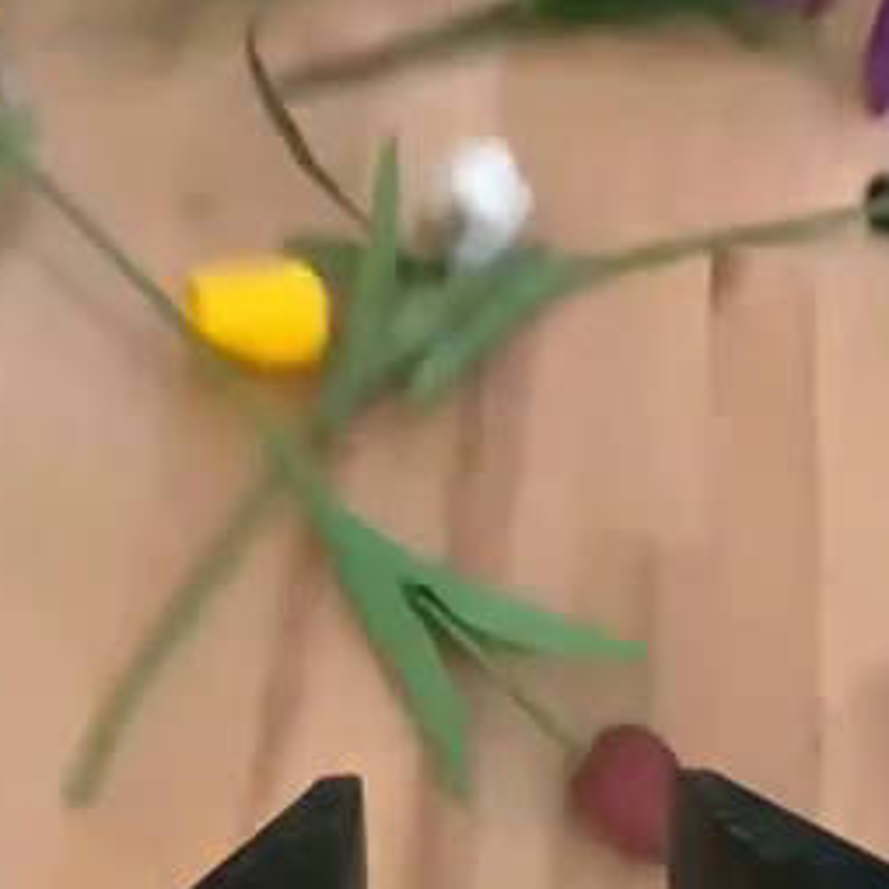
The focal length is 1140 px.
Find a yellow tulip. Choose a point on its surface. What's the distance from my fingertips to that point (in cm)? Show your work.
Where the fingertips would meet: at (509, 808), depth: about 11.0 cm
Yellow tulip: at (260, 306), depth: about 34.6 cm
Forward = object depth - fingertip depth = 34.6 - 11.0 = 23.6 cm
Right of the fingertips: about -5.4 cm
Down from the fingertips: about -11.2 cm
Total distance = sqrt(forward^2 + right^2 + down^2) = sqrt(23.6^2 + (-5.4)^2 + (-11.2)^2) = 26.7 cm
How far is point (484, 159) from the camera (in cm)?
40.8
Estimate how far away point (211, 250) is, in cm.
37.9
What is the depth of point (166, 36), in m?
0.40
